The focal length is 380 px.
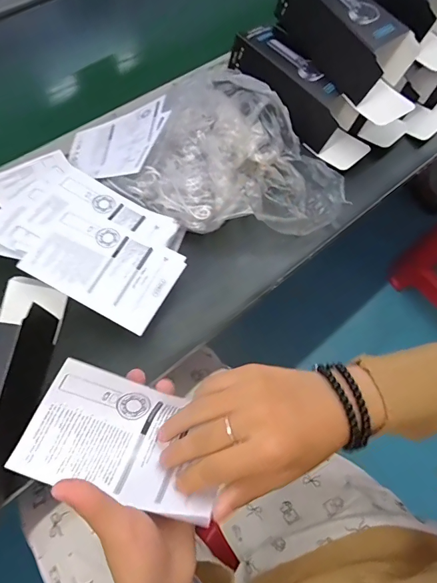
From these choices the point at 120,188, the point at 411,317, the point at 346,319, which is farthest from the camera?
the point at 346,319

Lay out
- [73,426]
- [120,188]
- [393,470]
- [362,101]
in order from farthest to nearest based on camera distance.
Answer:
[393,470]
[362,101]
[120,188]
[73,426]

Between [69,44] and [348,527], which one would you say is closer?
[348,527]

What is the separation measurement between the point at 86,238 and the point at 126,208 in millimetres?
55

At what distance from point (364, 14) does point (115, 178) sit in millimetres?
362

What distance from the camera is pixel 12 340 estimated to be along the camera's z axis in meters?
0.335

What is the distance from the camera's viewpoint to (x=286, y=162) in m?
0.469

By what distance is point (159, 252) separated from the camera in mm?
398

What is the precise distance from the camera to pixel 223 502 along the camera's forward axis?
23.9 centimetres

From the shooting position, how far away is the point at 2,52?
1.426 meters

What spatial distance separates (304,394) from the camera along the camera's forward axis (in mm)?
254

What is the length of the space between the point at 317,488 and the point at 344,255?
1038 mm

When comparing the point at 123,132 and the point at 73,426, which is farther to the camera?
the point at 123,132

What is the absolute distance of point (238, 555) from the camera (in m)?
0.506

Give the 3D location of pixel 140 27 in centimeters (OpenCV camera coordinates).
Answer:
(-28.9, -97.4, 139.4)

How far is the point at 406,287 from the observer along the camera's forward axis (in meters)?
1.262

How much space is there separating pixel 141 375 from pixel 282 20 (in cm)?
51.3

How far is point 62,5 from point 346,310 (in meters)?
1.506

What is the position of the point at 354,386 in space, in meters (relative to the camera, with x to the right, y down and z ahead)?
(0.095, 0.066, 0.266)

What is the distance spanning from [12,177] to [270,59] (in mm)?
361

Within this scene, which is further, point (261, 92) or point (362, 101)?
point (362, 101)

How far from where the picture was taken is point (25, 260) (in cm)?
37.7

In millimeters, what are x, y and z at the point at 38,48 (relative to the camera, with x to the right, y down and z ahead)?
(-693, -936, 1454)
